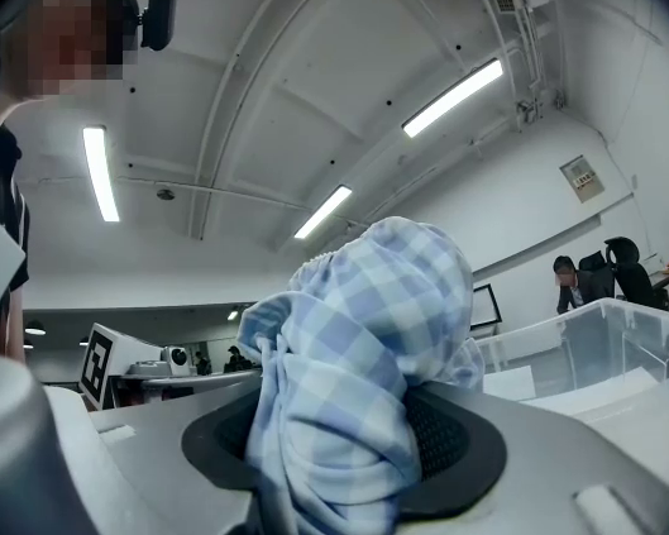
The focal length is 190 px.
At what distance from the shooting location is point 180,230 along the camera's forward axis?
9.455 ft

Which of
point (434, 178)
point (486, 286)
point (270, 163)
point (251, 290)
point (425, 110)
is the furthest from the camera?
point (251, 290)

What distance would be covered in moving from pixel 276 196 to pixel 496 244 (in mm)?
3359

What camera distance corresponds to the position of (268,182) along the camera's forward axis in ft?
8.65

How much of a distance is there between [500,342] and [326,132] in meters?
2.61

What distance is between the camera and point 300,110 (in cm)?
179.3

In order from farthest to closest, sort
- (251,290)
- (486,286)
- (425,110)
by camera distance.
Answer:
(251,290)
(486,286)
(425,110)

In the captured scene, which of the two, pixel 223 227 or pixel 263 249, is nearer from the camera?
pixel 223 227

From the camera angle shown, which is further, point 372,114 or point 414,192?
point 414,192

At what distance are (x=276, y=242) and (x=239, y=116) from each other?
2.61 m

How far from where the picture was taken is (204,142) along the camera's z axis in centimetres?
166.3

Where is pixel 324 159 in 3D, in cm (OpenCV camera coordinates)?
(-14.5, -152.0, 251.2)

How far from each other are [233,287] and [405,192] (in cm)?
340.7

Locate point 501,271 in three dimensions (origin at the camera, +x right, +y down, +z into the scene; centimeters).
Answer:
(235.7, 2.1, 217.7)

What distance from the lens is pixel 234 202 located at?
9.082 feet

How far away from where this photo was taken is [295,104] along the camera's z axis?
1711mm

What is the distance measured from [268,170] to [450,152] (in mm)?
2546

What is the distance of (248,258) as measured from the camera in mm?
3563

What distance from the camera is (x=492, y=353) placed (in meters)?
0.40

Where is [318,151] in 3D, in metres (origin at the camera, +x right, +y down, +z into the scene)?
(-0.222, -1.565, 2.357)

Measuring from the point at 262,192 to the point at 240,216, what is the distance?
0.68 metres

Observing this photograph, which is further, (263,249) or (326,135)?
(263,249)

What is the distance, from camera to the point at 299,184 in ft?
9.23
